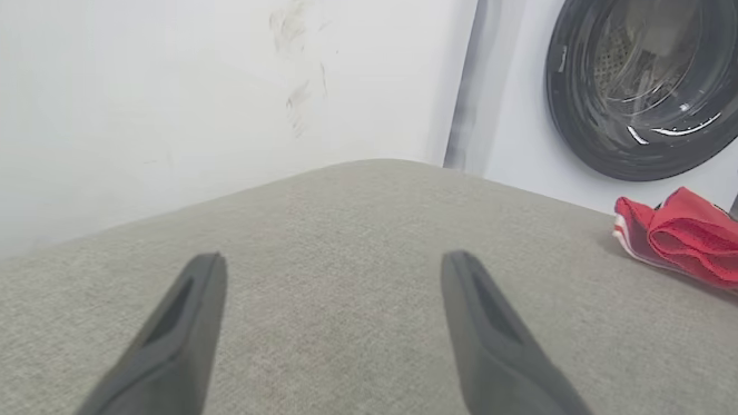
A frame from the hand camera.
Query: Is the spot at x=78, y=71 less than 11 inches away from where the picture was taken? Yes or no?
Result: no
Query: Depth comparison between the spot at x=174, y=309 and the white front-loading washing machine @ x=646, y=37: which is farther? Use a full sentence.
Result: Of the spot at x=174, y=309 and the white front-loading washing machine @ x=646, y=37, the more remote from the camera is the white front-loading washing machine @ x=646, y=37.
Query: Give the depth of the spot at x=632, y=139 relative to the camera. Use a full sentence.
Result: The spot at x=632, y=139 has a depth from the camera of 42.3 inches.
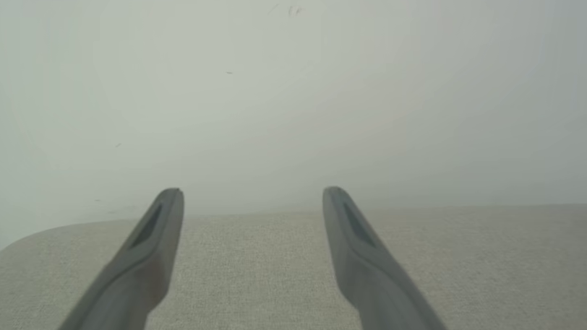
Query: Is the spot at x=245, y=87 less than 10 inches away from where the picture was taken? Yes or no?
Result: no
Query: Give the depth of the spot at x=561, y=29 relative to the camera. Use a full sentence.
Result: The spot at x=561, y=29 has a depth from the camera of 23.5 inches.
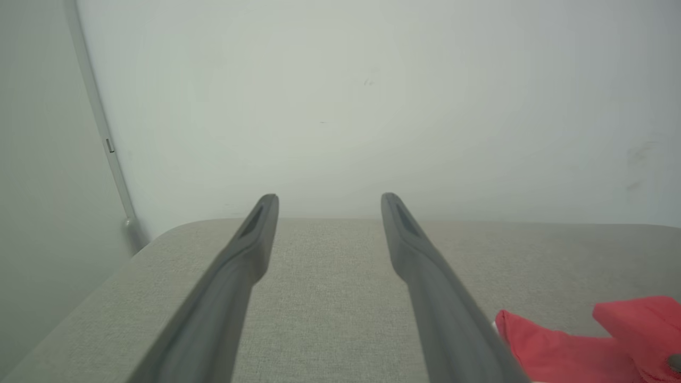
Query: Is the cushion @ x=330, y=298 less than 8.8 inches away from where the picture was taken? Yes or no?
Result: no
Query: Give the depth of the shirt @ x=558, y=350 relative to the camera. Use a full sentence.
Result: The shirt @ x=558, y=350 has a depth from the camera of 8.5 inches.
